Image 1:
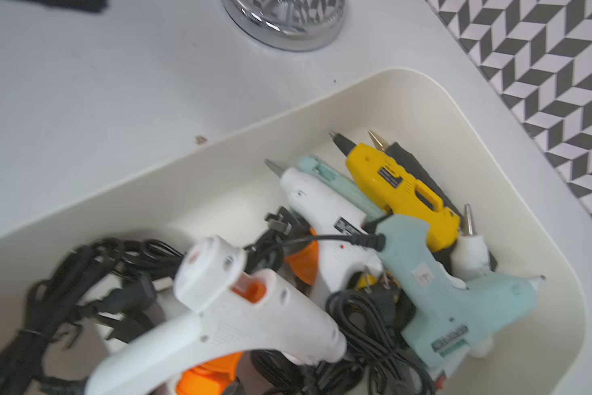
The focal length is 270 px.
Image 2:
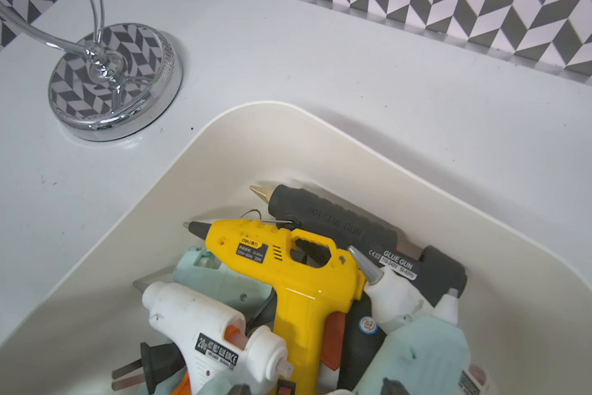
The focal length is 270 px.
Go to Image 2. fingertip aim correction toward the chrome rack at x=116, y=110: 18.7 centimeters to the left; 6.6 centimeters up.
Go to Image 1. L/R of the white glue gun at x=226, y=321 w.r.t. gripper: Left.
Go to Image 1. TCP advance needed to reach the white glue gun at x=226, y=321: 3.8 centimeters.
